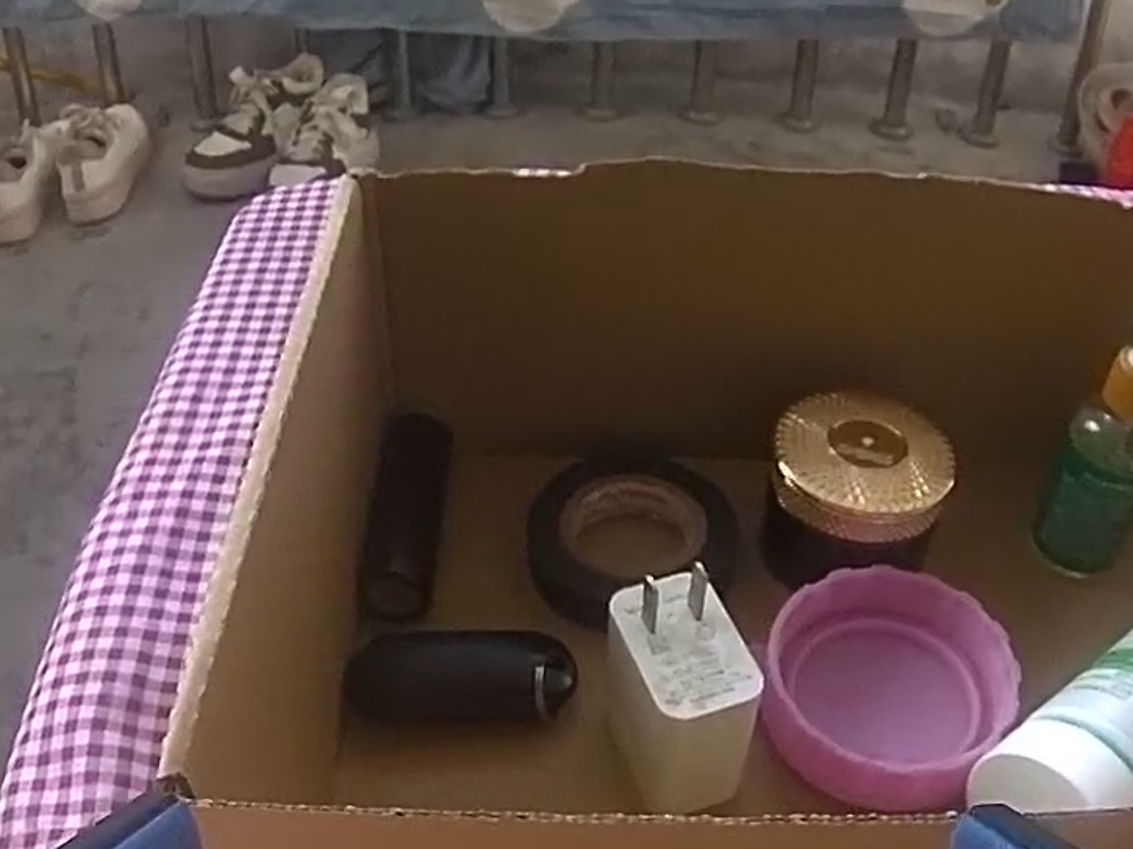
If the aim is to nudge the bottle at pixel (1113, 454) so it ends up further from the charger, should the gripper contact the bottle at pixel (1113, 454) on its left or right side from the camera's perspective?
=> left
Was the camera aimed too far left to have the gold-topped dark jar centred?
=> yes
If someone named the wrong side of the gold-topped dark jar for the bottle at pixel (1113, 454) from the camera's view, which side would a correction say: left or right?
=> right
